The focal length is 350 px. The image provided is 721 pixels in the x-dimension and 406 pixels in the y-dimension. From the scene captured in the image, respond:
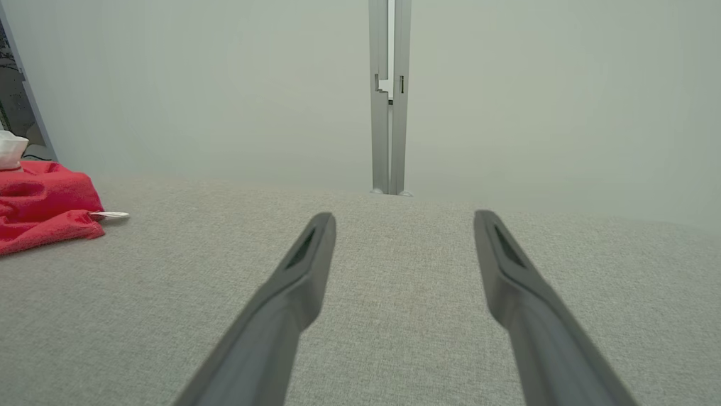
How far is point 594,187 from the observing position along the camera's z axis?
2.314 feet

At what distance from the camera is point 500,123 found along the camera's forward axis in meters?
0.704

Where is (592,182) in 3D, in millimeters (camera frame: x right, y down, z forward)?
(493, -44, 703)

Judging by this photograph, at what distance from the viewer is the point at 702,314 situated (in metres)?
0.282

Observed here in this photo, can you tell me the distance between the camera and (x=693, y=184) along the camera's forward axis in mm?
645

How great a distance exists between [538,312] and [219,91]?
2.996ft

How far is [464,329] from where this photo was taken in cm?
27.6

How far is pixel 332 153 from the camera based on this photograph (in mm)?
842

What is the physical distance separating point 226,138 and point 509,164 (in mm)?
684

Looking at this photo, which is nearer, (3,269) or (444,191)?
(3,269)

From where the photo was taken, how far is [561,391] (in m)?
0.057

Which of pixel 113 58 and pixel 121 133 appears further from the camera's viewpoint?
pixel 121 133

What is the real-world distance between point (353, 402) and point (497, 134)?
2.064 ft

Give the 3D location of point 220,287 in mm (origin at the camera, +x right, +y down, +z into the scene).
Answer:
(-127, 77, 332)

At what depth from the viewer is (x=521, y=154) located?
0.718m

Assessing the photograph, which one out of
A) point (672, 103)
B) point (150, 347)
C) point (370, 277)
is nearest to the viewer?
point (150, 347)

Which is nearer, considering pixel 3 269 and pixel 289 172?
pixel 3 269

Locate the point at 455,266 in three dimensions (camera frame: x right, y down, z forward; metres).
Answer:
(0.095, 0.063, 0.344)

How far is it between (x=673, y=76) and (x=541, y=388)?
799 mm

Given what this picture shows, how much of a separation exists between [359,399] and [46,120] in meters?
1.271

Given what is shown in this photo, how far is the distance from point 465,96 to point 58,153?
1187 millimetres

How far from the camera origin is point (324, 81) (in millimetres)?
772

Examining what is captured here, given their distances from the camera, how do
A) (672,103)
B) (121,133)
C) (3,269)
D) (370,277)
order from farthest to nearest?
(121,133)
(672,103)
(3,269)
(370,277)
